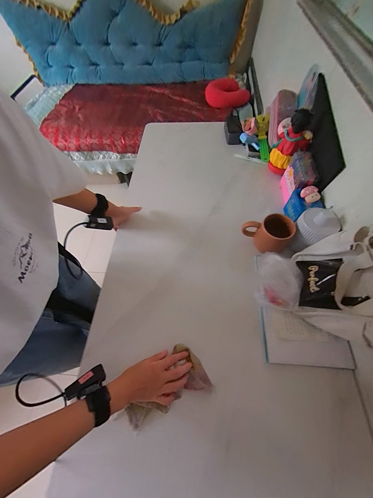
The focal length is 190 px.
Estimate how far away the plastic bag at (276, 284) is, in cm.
46.2
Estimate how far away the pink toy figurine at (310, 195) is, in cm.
53.7
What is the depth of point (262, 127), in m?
0.74
